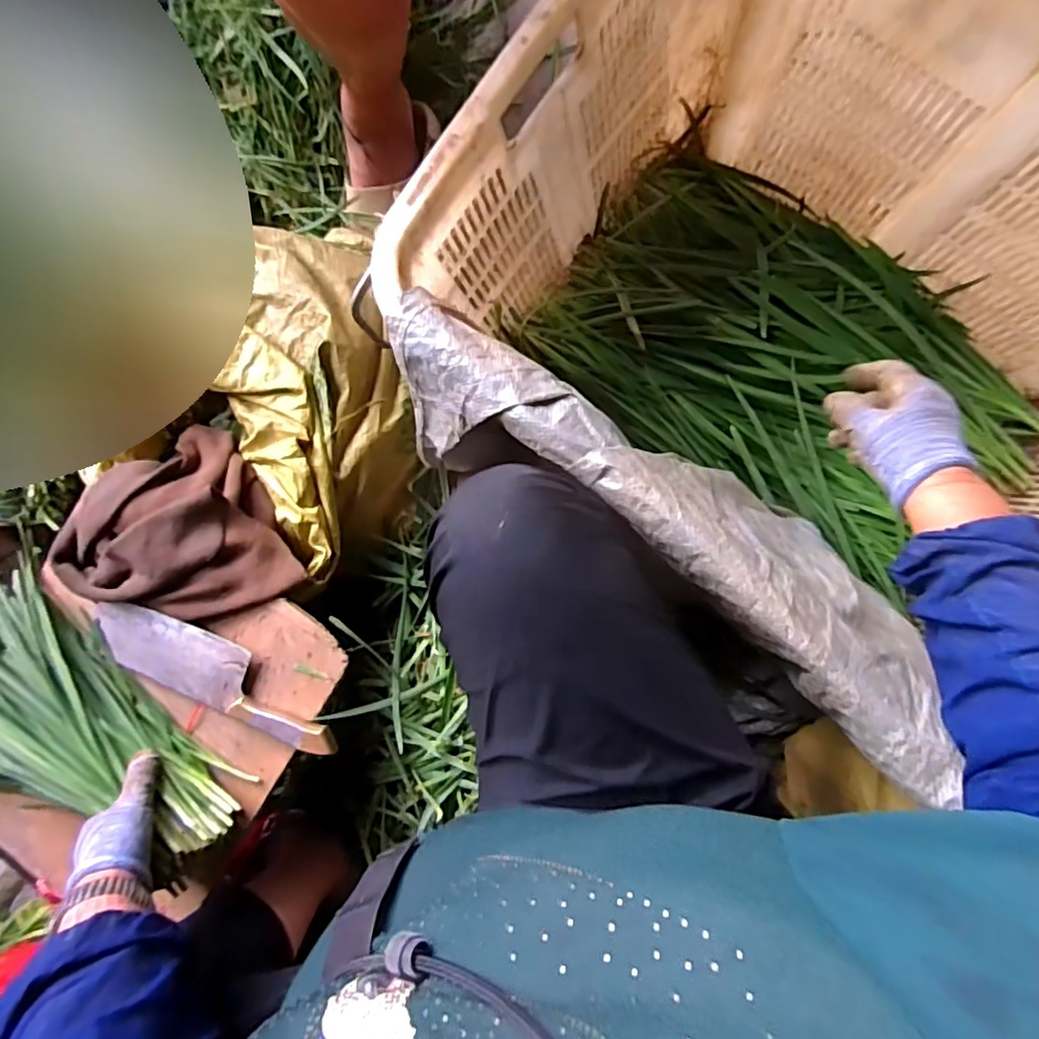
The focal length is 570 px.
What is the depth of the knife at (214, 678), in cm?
57.7
